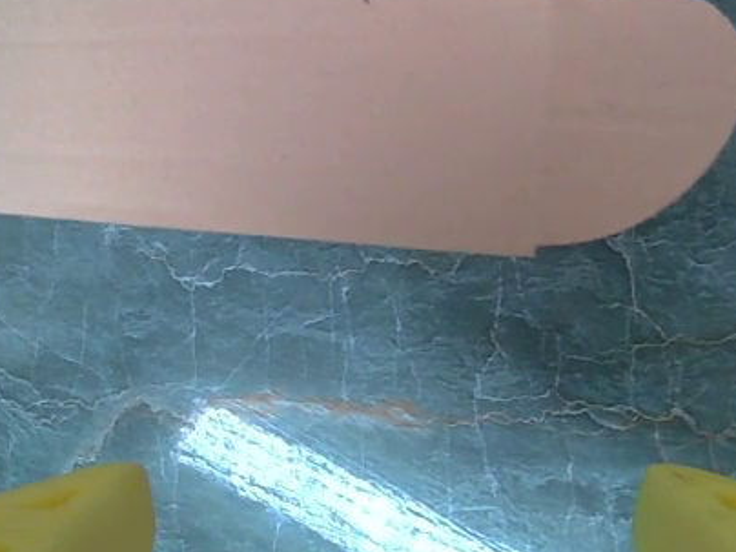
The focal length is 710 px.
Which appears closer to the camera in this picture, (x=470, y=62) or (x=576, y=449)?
(x=470, y=62)

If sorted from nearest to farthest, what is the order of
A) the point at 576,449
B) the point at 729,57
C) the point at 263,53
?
the point at 729,57 → the point at 263,53 → the point at 576,449

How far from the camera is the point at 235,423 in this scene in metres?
0.166

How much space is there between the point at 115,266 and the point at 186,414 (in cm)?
4.0

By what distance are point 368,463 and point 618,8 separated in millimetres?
103

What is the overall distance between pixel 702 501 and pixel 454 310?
0.073m

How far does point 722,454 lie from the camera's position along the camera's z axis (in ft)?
0.424

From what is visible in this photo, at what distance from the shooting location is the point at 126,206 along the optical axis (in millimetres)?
126

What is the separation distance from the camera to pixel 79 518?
0.255ft

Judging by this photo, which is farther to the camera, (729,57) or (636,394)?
(636,394)

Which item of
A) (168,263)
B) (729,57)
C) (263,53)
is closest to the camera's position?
(729,57)

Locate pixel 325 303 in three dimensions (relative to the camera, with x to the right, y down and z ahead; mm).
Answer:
(-9, 6, 157)

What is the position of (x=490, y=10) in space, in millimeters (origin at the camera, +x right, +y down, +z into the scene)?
(18, -39, 103)

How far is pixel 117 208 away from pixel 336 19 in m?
0.051

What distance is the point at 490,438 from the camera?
0.475ft

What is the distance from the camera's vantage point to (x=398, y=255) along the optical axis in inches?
5.91

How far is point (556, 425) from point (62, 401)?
12.2 centimetres

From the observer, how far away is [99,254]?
0.585 feet

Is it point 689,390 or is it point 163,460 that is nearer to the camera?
point 689,390

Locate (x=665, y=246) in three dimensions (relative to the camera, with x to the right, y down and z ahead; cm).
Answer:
(5.6, -0.5, 13.1)

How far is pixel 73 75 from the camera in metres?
0.128

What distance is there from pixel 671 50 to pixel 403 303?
2.93 inches

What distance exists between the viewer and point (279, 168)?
0.115m
